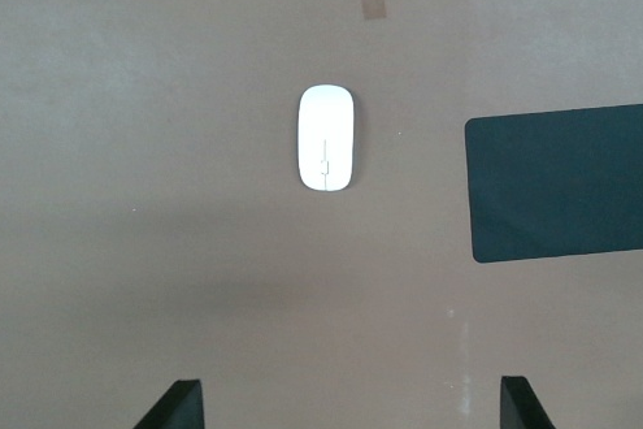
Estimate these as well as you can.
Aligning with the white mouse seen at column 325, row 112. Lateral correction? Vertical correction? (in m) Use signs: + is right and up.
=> [-0.055, +0.119]
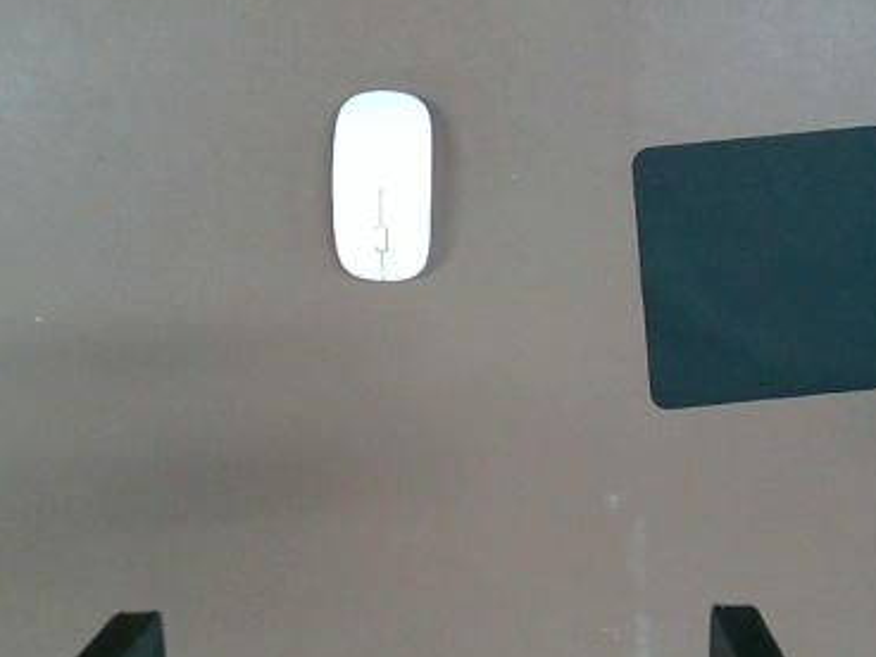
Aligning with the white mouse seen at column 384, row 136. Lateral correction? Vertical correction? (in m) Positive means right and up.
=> [-0.059, +0.111]
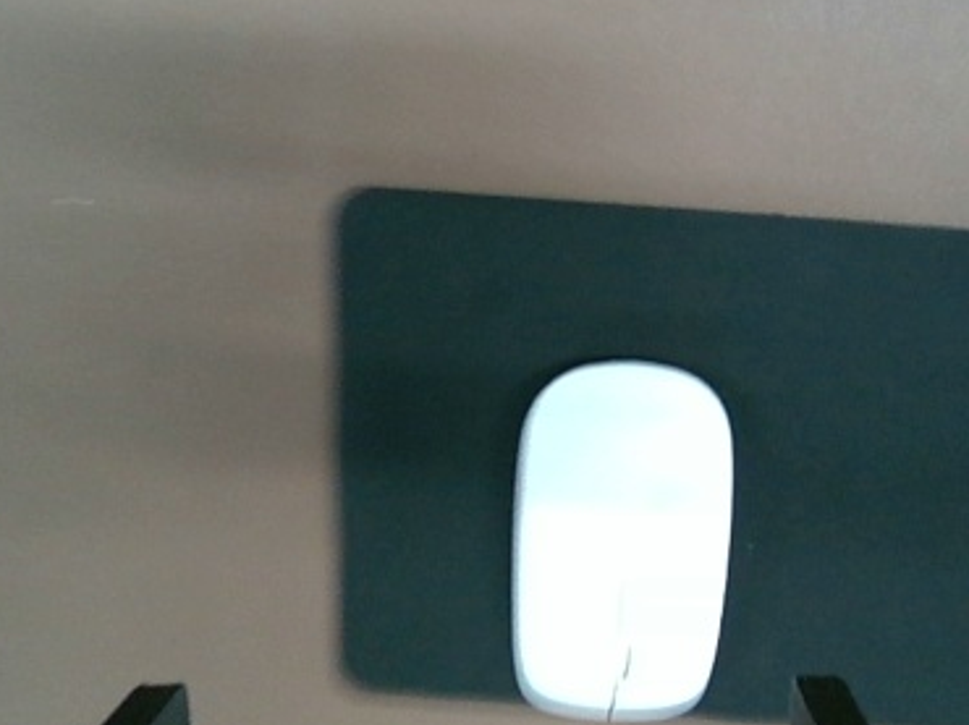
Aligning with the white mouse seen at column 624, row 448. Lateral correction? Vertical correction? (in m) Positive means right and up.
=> [+0.028, +0.014]
